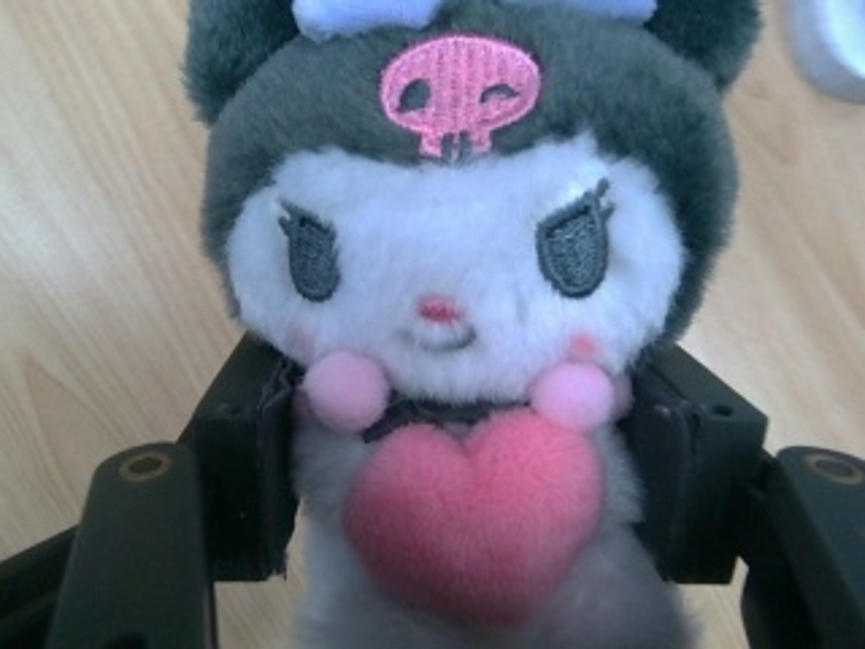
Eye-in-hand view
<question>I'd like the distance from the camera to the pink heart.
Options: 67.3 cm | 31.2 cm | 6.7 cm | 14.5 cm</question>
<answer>6.7 cm</answer>
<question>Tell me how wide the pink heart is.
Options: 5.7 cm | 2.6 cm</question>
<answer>2.6 cm</answer>
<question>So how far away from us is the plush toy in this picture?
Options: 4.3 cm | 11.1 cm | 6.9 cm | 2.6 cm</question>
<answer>6.9 cm</answer>
